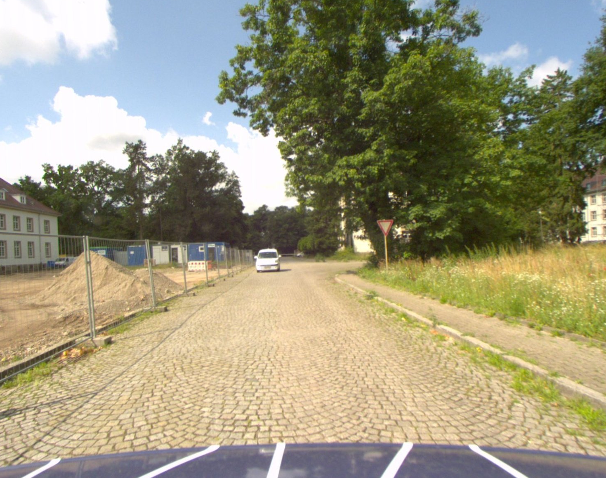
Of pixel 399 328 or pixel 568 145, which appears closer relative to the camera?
pixel 399 328

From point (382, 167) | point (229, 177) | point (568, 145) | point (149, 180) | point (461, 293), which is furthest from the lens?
point (229, 177)

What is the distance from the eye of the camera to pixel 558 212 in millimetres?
50061

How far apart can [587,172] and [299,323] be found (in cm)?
4964

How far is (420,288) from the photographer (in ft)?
39.6

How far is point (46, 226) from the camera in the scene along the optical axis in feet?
196

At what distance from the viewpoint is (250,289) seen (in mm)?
16117

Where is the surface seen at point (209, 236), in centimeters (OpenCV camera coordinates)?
(-1964, -55, 7715)

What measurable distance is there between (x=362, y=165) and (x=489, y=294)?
35.1 feet

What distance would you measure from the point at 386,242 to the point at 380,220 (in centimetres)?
139

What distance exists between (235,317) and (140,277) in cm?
907

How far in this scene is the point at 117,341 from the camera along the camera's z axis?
7220 millimetres

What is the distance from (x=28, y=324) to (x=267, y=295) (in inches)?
307

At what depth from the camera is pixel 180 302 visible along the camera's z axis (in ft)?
41.5

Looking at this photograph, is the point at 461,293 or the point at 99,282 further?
the point at 99,282

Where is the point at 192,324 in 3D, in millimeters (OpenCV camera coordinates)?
(-2631, 2021, 8657)

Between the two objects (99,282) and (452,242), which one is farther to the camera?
(452,242)

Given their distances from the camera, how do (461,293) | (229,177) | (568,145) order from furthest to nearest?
(229,177) → (568,145) → (461,293)

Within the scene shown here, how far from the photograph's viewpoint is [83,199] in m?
74.9

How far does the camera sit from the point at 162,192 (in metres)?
73.0

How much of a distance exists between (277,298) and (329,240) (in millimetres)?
45044

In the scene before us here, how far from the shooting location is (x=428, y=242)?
2066 cm

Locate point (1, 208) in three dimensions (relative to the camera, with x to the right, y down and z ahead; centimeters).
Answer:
(-4178, -417, 4962)
